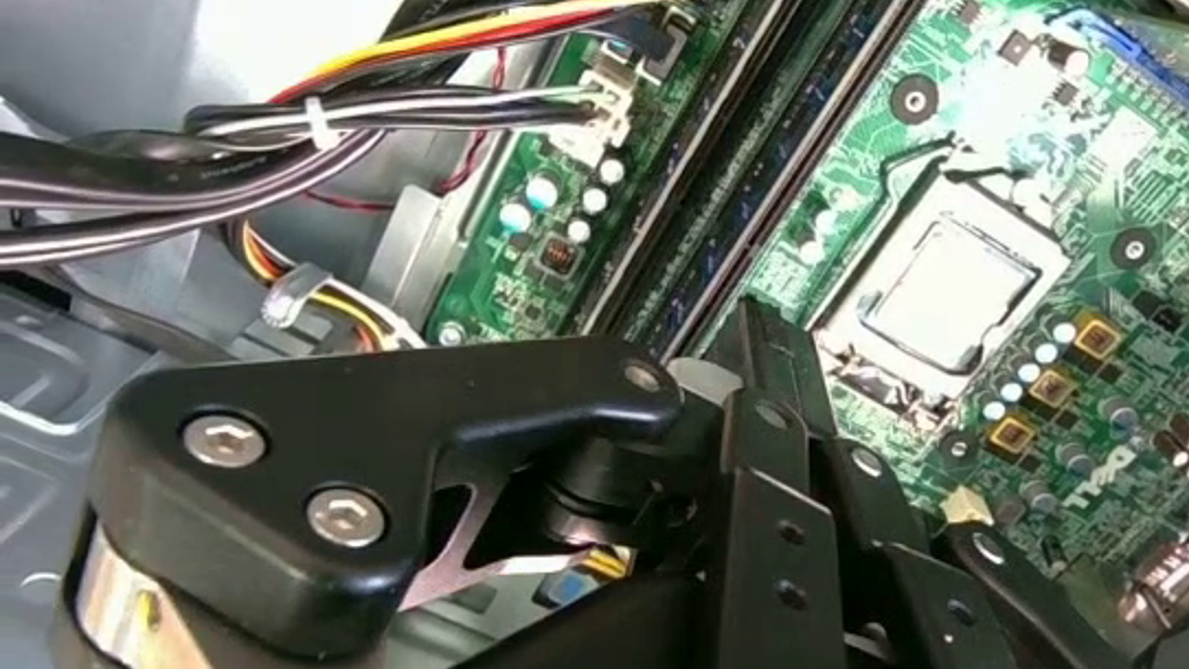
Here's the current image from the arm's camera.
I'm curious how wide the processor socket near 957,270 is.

Maybe 55 millimeters.

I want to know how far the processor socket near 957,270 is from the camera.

I'd estimate 231 millimeters.

